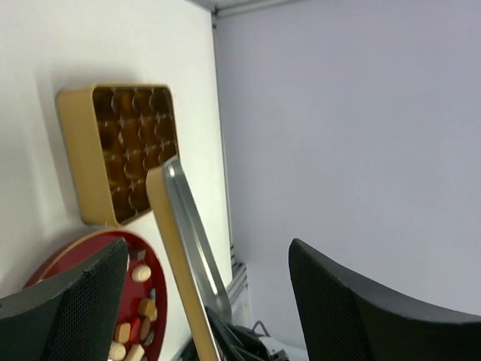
### what's the side-to-side gap from the fingers to the round red plate @ (68, 256)
Tell me briefly.
For the round red plate @ (68, 256): 17.8 cm left.

### what is distance of the round red plate @ (68, 256) to the camera
Tell me briefly.
I'd estimate 40.7 cm.

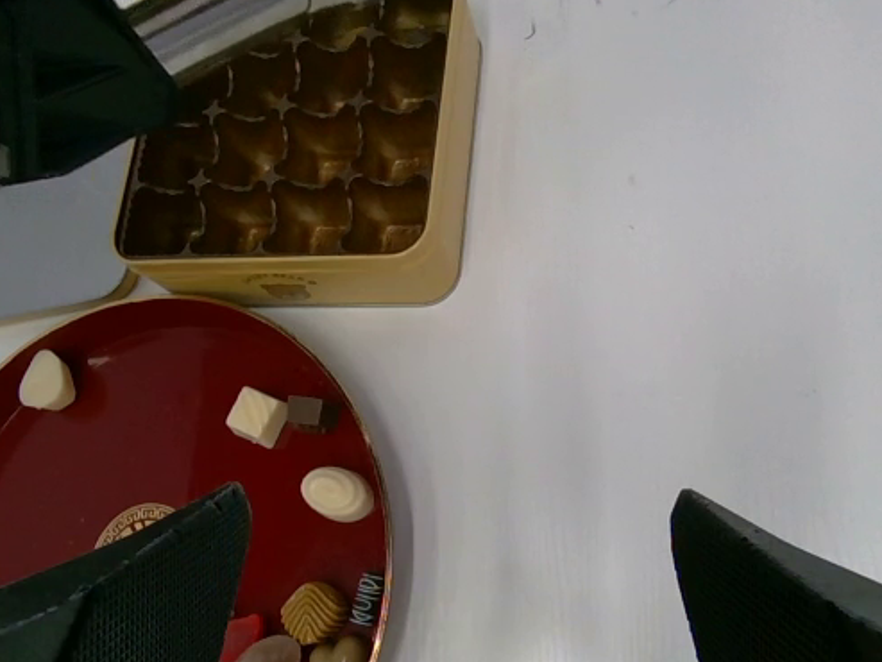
### what's the side-to-side gap from the fingers to the red plate @ (20, 491)
Tell me briefly.
For the red plate @ (20, 491): 26.6 cm left.

### what is distance of the red plate @ (20, 491) to the camera
Tell me briefly.
I'd estimate 41.4 cm.

